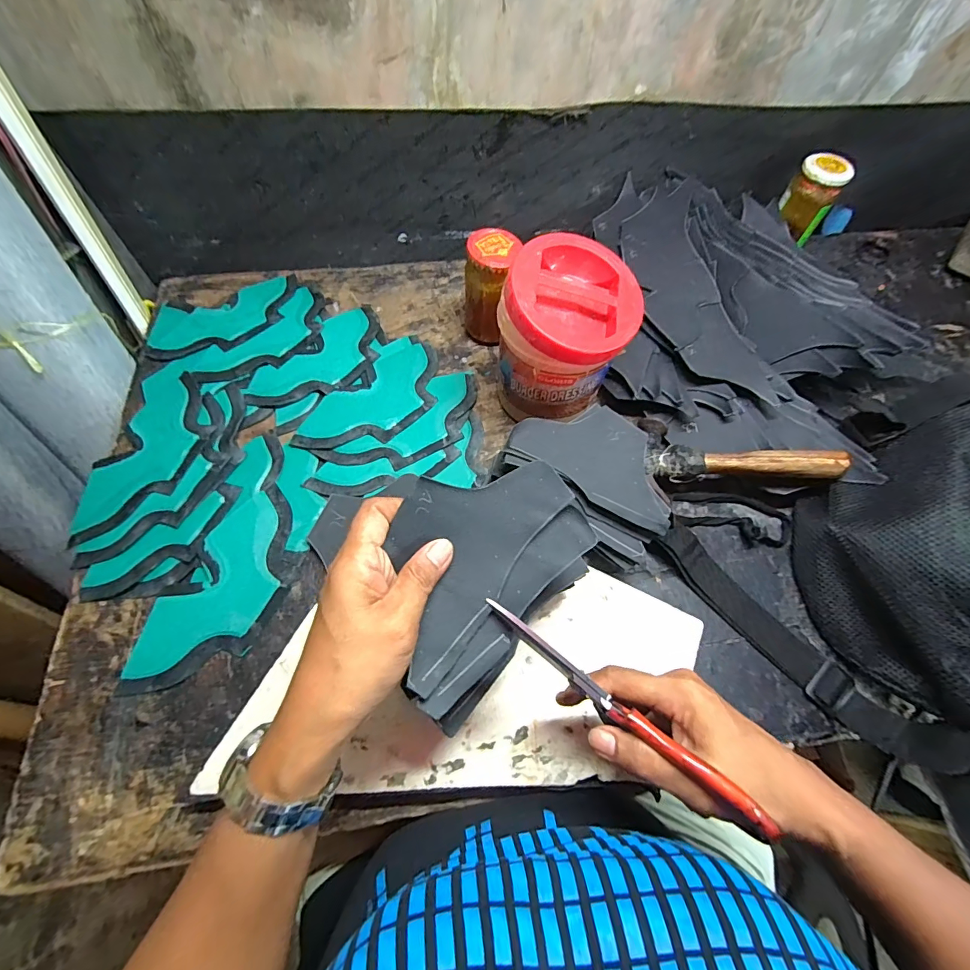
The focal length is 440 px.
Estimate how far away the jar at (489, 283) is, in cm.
49.8
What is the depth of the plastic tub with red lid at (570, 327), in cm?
42.4
